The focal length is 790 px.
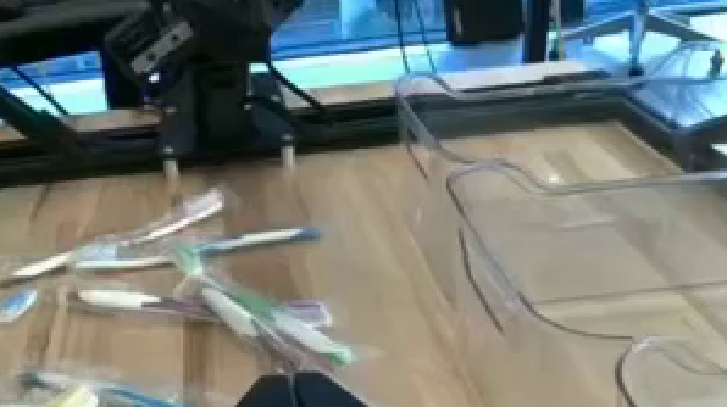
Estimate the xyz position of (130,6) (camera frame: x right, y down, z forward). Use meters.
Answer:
(-0.310, -0.262, 1.033)

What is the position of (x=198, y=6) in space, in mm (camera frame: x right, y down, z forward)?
(-108, -128, 513)

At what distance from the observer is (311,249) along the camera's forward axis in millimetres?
577

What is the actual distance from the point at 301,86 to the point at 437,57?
284.4 cm

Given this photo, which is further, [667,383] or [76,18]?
[76,18]

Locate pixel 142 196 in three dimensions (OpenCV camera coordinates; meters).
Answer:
(-0.190, -0.007, 0.662)

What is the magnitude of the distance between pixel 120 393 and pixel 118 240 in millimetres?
188

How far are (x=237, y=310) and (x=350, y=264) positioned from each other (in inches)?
4.20

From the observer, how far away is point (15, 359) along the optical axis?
0.455m

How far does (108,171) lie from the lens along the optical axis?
27.60 inches

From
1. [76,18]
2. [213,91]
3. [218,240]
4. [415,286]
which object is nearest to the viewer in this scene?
[415,286]

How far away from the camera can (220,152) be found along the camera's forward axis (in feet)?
2.329

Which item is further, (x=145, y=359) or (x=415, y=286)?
(x=415, y=286)

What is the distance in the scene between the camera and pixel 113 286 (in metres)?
0.528

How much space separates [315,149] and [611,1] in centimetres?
332.7

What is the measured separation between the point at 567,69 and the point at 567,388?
0.508 meters

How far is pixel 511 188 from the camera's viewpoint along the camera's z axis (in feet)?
2.152

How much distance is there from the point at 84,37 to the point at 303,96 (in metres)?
0.391

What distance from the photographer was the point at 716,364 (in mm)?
460

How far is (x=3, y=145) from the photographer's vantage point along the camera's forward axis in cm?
72.3

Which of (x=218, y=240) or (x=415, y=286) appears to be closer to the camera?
(x=415, y=286)

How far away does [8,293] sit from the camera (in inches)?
20.50

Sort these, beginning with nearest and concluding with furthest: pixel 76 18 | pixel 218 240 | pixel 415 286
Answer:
1. pixel 415 286
2. pixel 218 240
3. pixel 76 18
